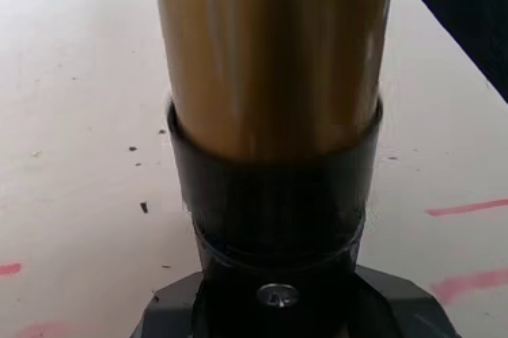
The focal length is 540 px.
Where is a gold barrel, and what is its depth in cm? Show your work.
Position in the image: (285, 67)
Edges: (163, 35), (382, 35)
Apparent span = 382 - 163 = 219 px
Physical span ≈ 2.5 cm
Depth = focal length * physical span / apparent span = 540 * 2.5 / 219 = 6.2 cm
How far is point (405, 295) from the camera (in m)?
0.077
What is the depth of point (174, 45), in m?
0.061
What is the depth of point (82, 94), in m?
0.158
